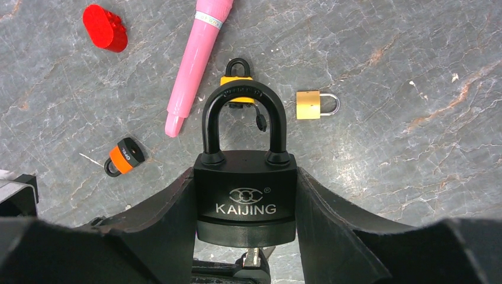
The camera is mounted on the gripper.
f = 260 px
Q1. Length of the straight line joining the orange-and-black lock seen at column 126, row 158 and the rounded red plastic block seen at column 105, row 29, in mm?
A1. 189 mm

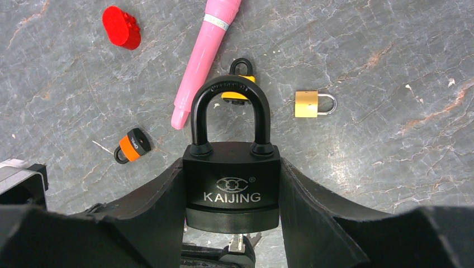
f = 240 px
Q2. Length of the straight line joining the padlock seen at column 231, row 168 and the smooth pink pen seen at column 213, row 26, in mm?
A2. 271 mm

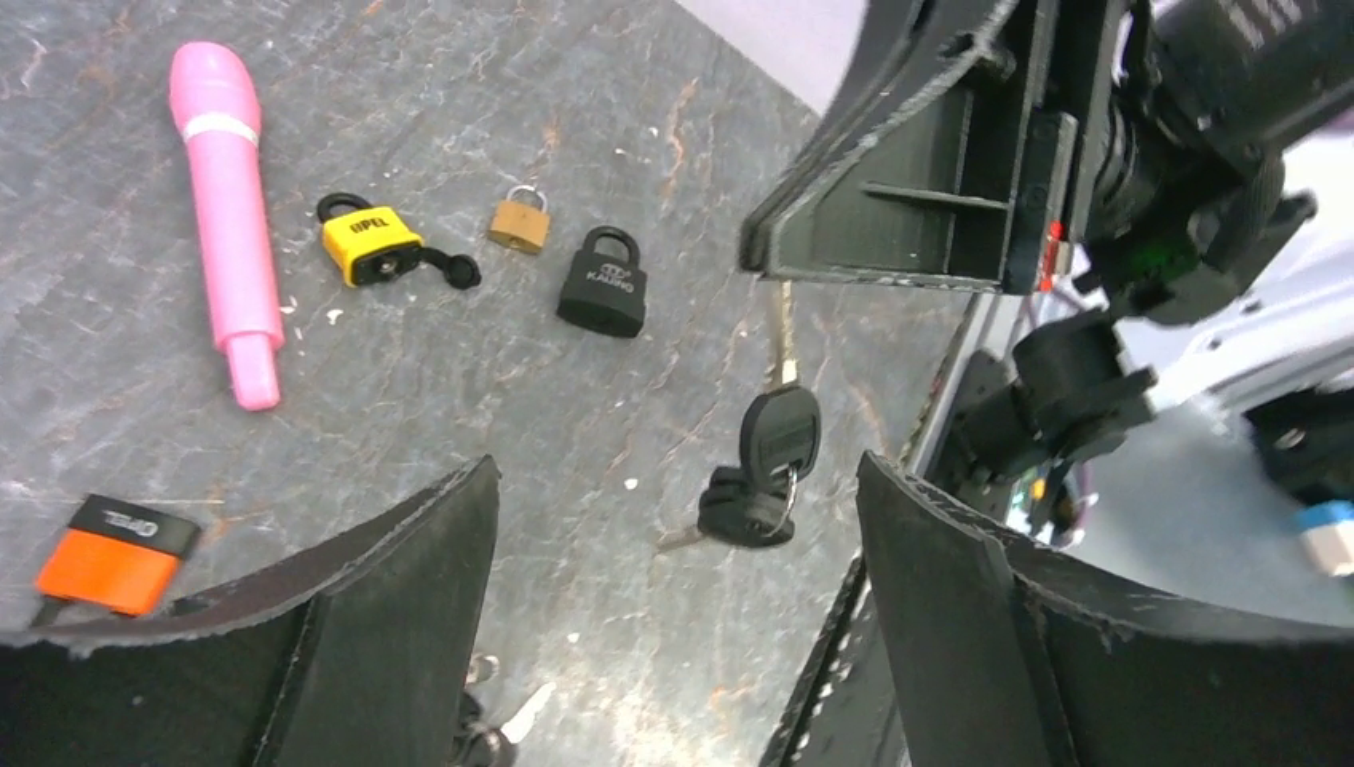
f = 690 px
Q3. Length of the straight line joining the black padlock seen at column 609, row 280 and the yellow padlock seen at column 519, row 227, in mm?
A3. 74 mm

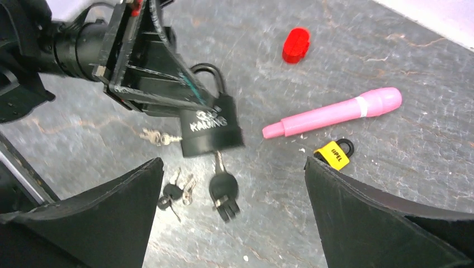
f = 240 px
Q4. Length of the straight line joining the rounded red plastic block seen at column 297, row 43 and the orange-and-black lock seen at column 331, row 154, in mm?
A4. 216 mm

